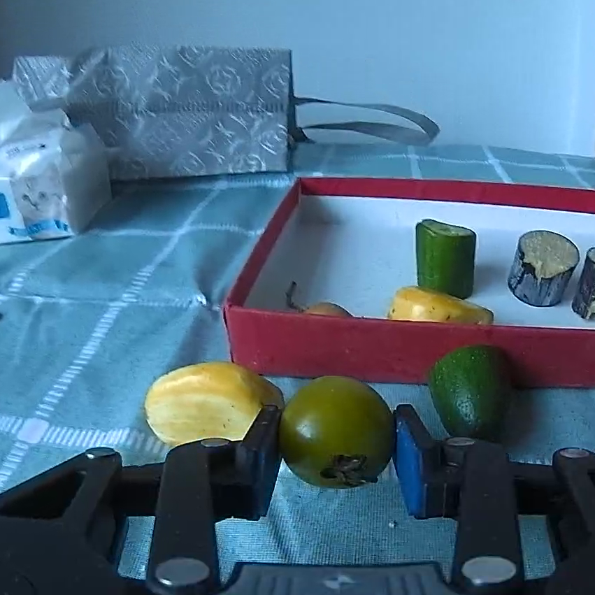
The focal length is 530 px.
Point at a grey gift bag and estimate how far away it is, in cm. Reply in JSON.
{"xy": [169, 112], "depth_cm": 45.9}
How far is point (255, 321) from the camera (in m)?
0.21
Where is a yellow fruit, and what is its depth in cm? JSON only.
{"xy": [216, 399], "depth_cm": 17.3}
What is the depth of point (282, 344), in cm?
21.6
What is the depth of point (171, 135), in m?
0.46
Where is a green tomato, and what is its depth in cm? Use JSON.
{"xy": [336, 424], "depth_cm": 13.4}
